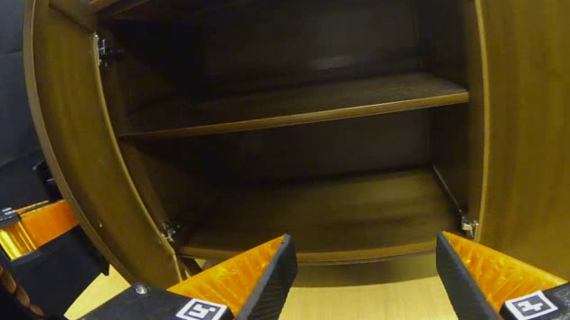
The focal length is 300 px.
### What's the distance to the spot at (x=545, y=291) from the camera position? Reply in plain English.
The spot at (x=545, y=291) has a depth from the camera of 5.6 centimetres.

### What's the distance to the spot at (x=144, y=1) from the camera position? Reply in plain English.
The spot at (x=144, y=1) has a depth from the camera of 32.5 centimetres.

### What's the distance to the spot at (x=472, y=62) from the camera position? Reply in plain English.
The spot at (x=472, y=62) has a depth from the camera of 25.6 centimetres.

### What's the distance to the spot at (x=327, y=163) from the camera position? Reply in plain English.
The spot at (x=327, y=163) has a depth from the camera of 70.8 centimetres.

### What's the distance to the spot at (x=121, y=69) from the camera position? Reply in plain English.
The spot at (x=121, y=69) has a depth from the camera of 41.6 centimetres.

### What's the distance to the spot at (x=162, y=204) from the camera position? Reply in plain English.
The spot at (x=162, y=204) has a depth from the camera of 51.4 centimetres.

